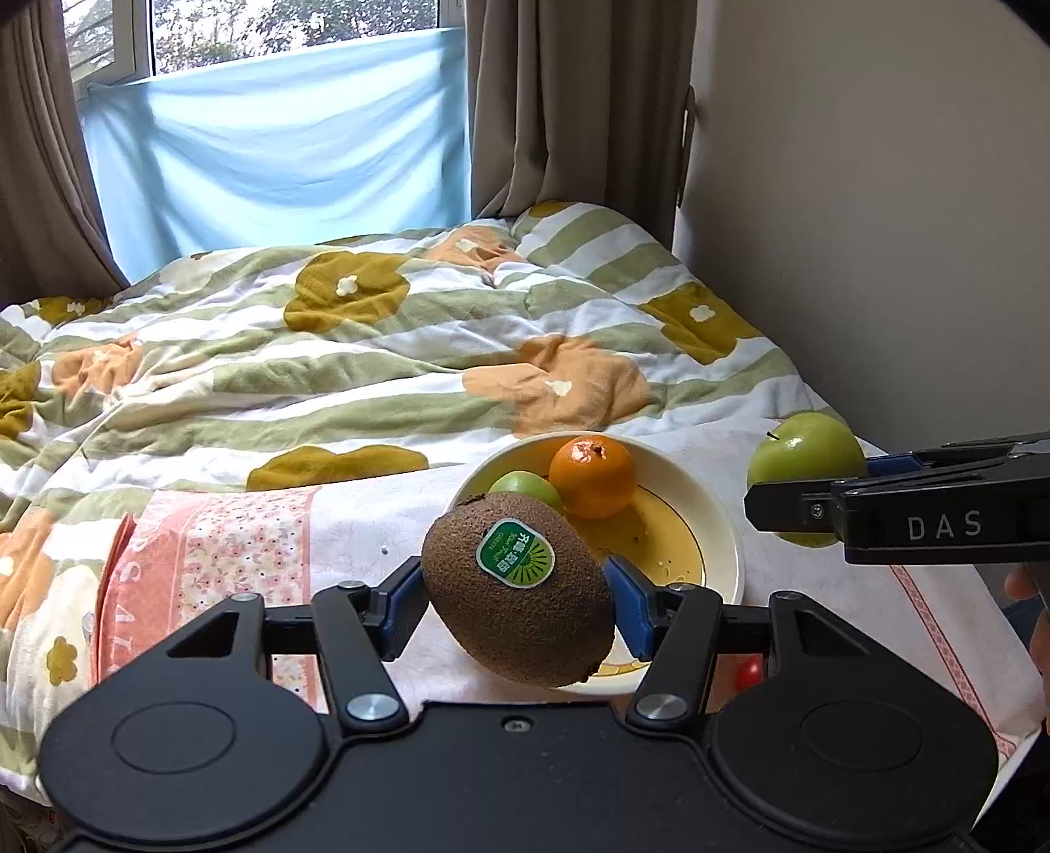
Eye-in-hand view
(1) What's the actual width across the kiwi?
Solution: 4.5 cm
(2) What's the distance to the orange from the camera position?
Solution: 32.3 cm
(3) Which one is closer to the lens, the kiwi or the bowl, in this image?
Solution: The kiwi
